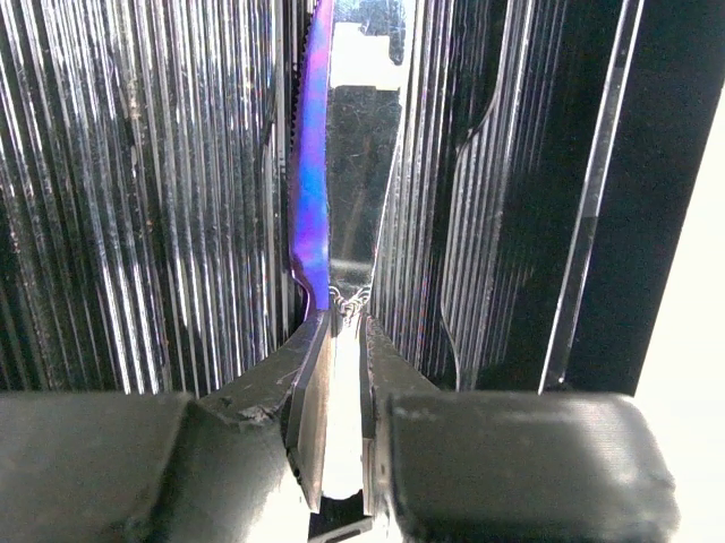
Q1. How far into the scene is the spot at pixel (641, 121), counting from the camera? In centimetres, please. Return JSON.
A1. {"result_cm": 23.1}

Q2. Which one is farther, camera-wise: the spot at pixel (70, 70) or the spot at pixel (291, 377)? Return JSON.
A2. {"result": "spot at pixel (70, 70)"}

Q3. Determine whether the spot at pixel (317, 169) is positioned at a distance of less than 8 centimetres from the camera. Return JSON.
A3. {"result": false}

